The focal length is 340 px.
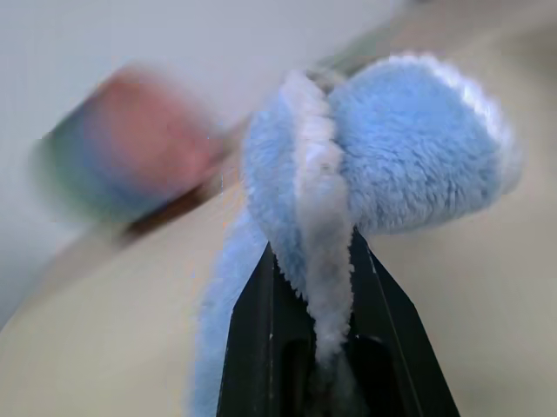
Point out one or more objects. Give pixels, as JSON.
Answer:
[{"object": "towel", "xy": [348, 174]}]

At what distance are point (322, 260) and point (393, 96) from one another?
4.7cm

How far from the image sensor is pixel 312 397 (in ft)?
0.203

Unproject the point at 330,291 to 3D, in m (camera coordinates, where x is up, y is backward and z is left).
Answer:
(-0.015, -0.063, -0.010)

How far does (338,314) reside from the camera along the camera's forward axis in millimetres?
61

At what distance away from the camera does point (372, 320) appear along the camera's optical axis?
0.198 feet

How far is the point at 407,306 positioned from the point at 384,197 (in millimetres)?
25

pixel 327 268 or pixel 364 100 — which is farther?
pixel 364 100

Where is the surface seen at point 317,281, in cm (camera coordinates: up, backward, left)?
(-1.4, -6.3, -0.8)

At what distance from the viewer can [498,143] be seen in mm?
74

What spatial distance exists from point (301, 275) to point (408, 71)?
0.058 m

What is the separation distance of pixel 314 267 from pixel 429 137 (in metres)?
0.041

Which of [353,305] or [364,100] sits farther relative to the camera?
[364,100]

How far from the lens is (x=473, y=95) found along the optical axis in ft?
0.256

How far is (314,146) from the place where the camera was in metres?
0.068

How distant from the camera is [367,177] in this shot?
0.259 ft

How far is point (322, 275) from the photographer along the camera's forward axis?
2.50 inches
